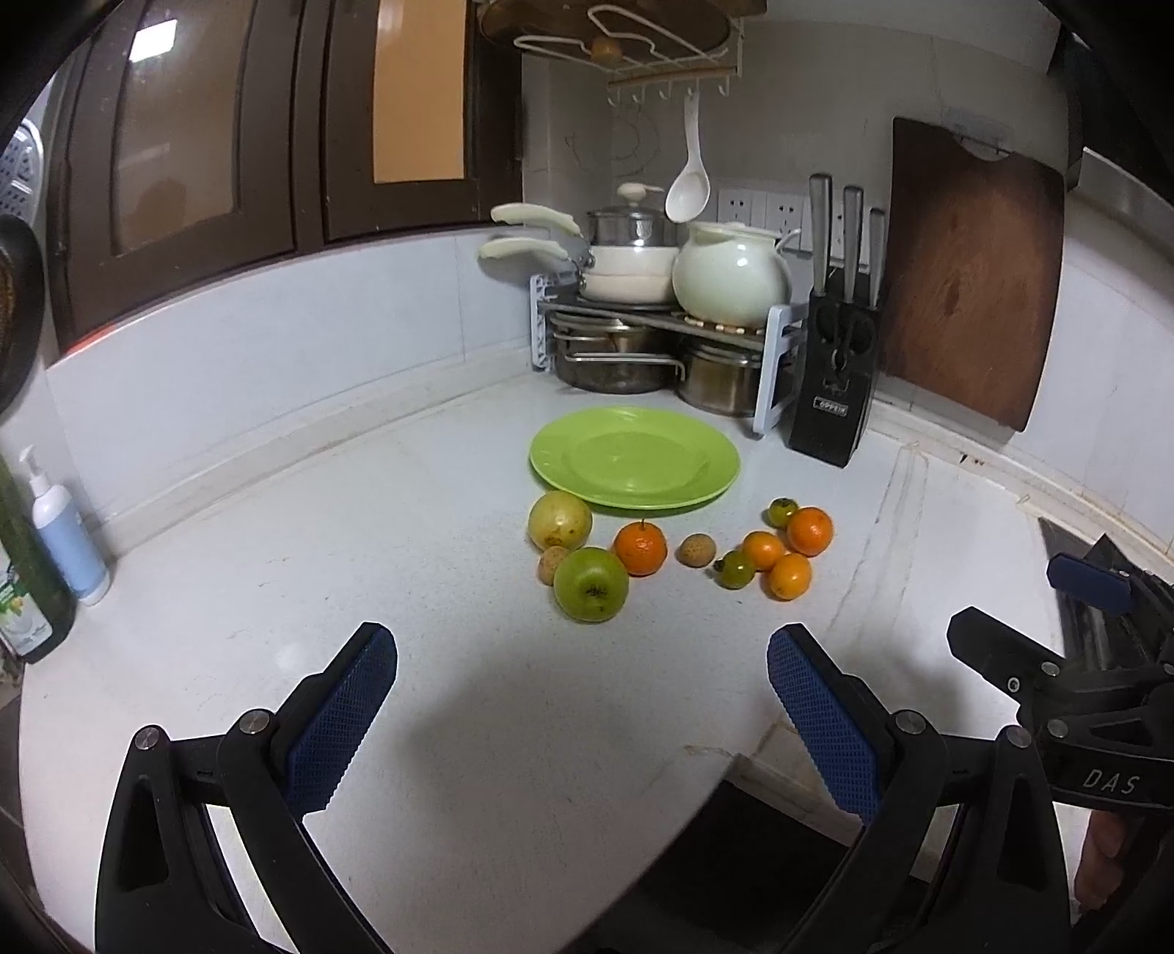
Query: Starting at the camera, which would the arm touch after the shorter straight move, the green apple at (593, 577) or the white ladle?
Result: the green apple
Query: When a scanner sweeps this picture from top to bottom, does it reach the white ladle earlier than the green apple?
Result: yes
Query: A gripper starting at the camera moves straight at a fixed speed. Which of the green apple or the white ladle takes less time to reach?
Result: the green apple
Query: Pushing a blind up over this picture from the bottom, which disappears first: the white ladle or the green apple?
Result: the green apple
